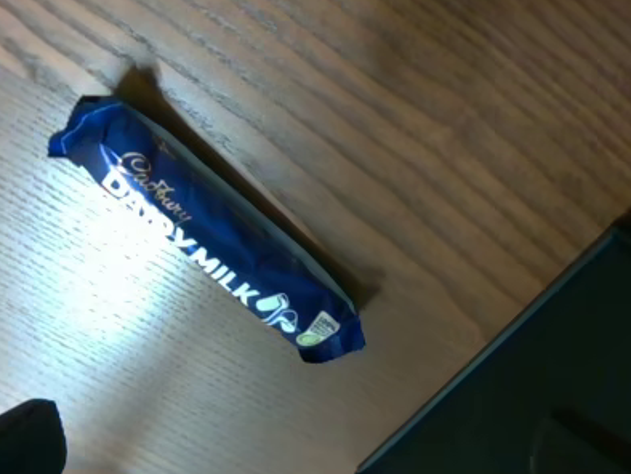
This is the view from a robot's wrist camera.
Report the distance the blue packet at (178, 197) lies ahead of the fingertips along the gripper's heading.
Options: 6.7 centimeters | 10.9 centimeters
10.9 centimeters
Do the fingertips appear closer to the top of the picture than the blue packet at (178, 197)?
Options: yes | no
no
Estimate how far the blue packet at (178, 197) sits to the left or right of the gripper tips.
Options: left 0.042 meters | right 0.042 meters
left 0.042 meters
